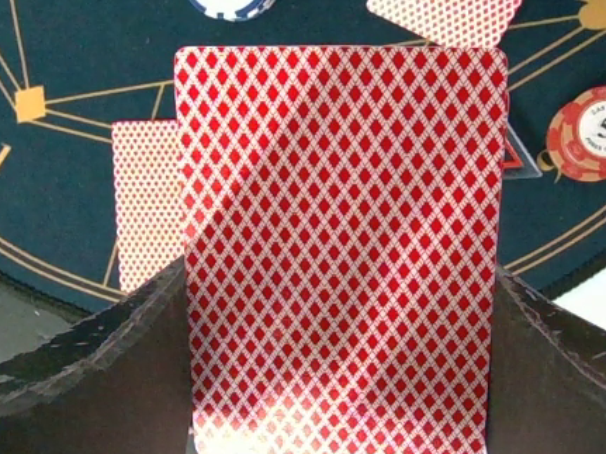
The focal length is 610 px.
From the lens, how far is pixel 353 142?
11.3 centimetres

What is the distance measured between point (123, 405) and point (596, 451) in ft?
0.213

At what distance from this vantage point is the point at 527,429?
96mm

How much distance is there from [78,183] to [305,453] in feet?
0.751

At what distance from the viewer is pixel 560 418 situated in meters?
0.081

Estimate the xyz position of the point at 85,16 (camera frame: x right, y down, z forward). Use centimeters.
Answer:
(-10.9, -10.6, 30.5)

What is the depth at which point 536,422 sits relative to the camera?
0.299 feet

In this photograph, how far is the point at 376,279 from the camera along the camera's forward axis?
11.9 cm

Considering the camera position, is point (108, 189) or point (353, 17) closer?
point (353, 17)

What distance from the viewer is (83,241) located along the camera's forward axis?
0.321 meters

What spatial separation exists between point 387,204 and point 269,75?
3.3 centimetres

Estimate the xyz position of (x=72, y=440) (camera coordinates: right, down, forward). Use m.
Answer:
(-0.028, 0.026, 0.076)

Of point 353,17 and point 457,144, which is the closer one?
point 457,144

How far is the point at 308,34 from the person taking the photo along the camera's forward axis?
294 millimetres

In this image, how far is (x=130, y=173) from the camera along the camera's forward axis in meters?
0.313

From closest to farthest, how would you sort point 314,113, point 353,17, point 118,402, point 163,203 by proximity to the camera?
point 118,402, point 314,113, point 353,17, point 163,203

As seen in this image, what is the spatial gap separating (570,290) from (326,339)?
0.217 meters

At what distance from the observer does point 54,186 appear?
1.046 feet

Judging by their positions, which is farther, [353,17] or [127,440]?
[353,17]

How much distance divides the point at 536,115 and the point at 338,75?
0.208 meters

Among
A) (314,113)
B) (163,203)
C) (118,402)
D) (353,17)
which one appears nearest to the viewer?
(118,402)

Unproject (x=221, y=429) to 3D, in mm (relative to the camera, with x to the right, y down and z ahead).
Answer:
(-18, 44, 136)

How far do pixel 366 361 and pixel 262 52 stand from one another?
65mm
